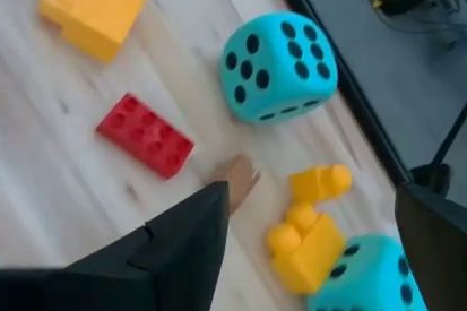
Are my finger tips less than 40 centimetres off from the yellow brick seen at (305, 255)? yes
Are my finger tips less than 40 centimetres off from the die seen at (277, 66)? yes
